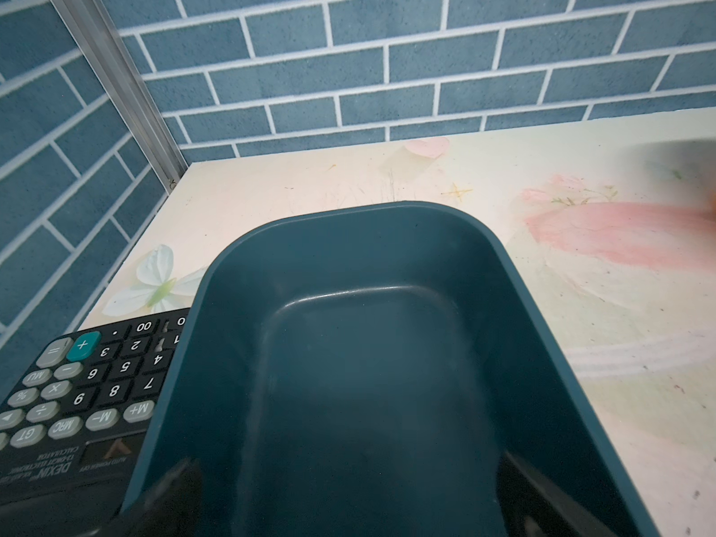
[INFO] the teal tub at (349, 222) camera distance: 20.0 centimetres
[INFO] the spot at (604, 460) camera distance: 9.3 centimetres
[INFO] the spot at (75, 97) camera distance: 32.8 centimetres
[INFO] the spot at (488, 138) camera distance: 37.2 centimetres
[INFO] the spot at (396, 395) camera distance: 17.3 centimetres
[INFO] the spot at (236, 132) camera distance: 42.6 centimetres
